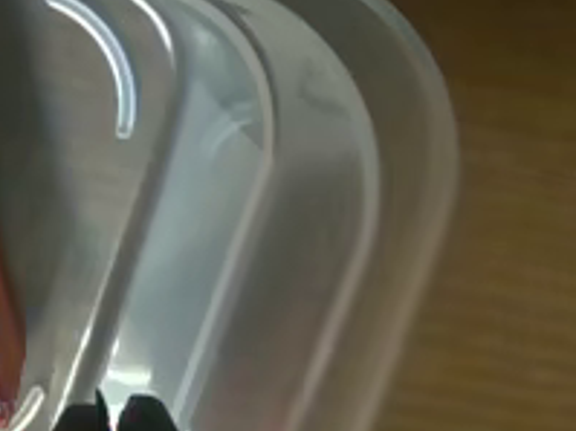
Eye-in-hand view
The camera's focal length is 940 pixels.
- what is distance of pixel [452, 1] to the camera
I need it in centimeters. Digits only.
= 18.4
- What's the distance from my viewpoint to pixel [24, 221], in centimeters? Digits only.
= 18.0
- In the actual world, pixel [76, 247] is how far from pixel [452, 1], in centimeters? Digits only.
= 8.7
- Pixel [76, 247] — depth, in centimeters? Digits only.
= 18.4
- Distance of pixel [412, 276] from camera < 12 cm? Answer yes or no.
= no
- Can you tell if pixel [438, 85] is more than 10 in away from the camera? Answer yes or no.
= no
